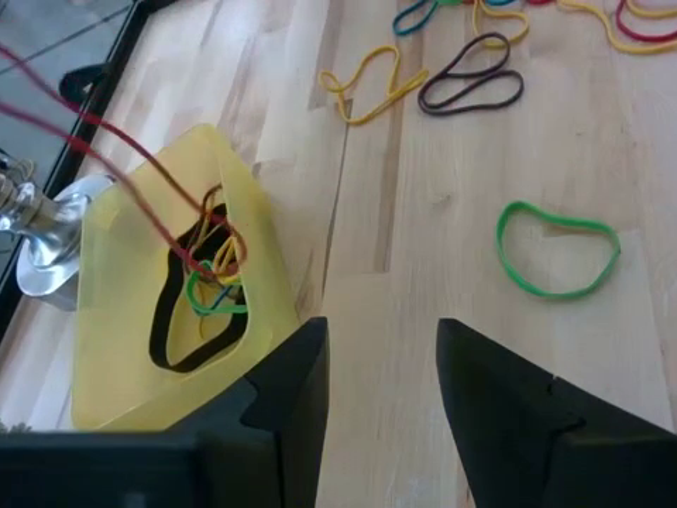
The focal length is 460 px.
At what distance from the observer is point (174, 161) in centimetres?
33.9

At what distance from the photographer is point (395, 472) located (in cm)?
22.3

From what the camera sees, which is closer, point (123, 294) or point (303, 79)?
point (123, 294)

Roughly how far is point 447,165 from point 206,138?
0.170 m

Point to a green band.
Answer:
(557,253)

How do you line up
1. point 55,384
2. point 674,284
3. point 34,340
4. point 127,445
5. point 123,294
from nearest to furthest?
point 127,445 → point 674,284 → point 123,294 → point 55,384 → point 34,340

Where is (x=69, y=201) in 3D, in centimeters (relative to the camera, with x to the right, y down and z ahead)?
(-24.5, -4.8, 41.7)

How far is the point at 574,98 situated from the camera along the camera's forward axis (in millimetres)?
268

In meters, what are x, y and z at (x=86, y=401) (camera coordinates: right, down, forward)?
(-0.145, 0.085, 0.261)

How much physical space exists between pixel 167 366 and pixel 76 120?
1.319 ft

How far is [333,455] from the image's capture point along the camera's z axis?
0.241 m

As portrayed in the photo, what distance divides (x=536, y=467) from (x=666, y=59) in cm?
28.2

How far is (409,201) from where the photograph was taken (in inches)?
11.48

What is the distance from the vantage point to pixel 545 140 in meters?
0.265

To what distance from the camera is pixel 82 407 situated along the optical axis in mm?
256

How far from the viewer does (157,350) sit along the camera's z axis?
1.053ft

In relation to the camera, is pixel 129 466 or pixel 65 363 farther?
pixel 65 363

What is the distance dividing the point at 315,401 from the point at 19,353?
1.497 feet
